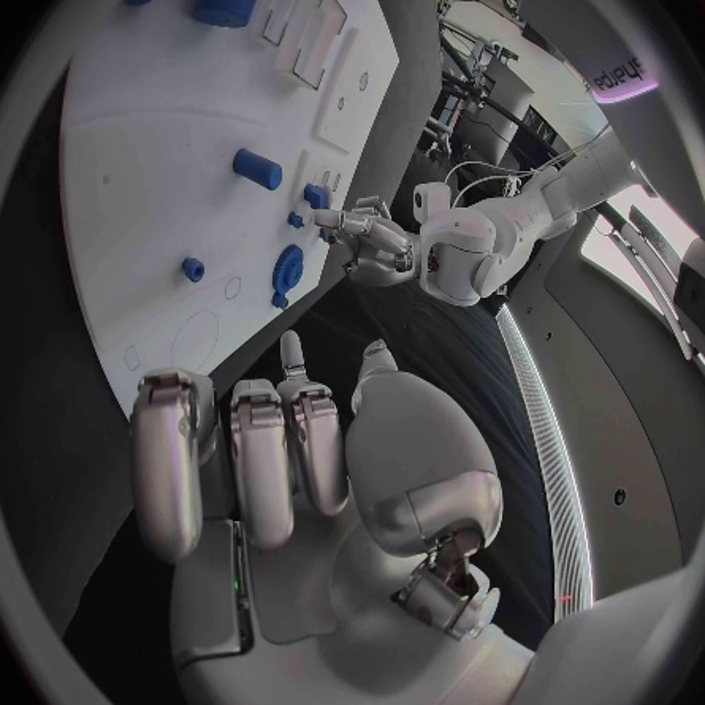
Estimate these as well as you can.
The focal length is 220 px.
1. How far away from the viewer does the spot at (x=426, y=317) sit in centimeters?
155.4 centimeters.
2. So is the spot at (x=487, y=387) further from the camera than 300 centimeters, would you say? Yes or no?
No.
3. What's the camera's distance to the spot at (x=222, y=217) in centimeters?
13.3 centimeters.
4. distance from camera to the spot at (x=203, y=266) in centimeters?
12.3 centimeters.
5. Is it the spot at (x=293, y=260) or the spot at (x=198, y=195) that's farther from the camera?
The spot at (x=293, y=260).
